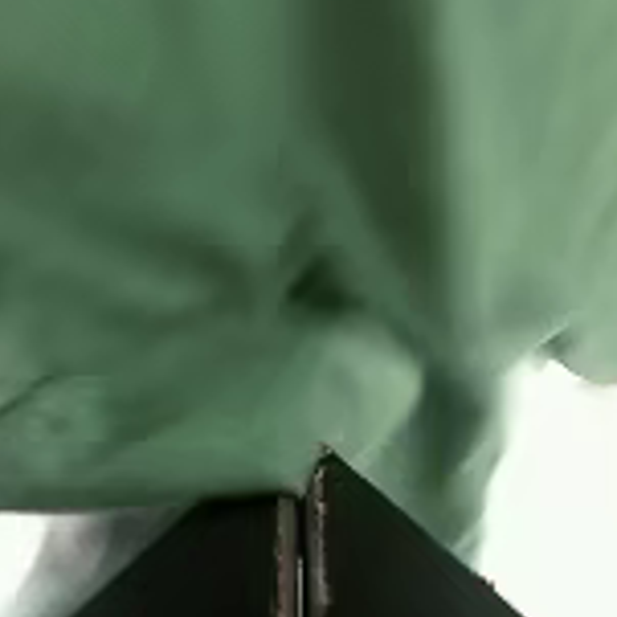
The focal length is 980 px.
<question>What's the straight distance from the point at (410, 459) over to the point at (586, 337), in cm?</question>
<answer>approximately 8.6cm</answer>
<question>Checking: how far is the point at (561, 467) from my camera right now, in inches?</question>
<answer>approximately 14.4in</answer>
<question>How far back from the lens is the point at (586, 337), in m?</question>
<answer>approximately 0.337m</answer>
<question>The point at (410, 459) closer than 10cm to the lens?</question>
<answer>no</answer>
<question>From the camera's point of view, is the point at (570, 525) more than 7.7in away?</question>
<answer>yes</answer>
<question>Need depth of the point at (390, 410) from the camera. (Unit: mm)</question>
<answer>approximately 273mm</answer>
